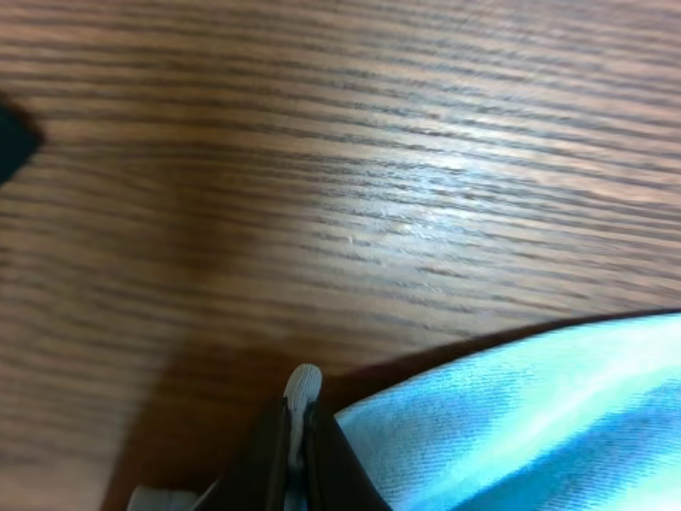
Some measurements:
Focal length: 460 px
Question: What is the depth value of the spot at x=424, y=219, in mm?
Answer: Approximately 111 millimeters

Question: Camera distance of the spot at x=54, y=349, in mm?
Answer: Approximately 111 millimeters

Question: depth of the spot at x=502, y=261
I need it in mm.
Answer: Approximately 115 millimeters

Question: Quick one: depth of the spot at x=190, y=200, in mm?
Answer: Approximately 107 millimeters

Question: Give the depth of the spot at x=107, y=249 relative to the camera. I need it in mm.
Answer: Approximately 107 millimeters

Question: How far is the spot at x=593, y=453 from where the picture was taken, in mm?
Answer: Approximately 123 millimeters

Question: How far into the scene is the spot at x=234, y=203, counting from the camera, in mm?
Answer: Approximately 108 millimeters

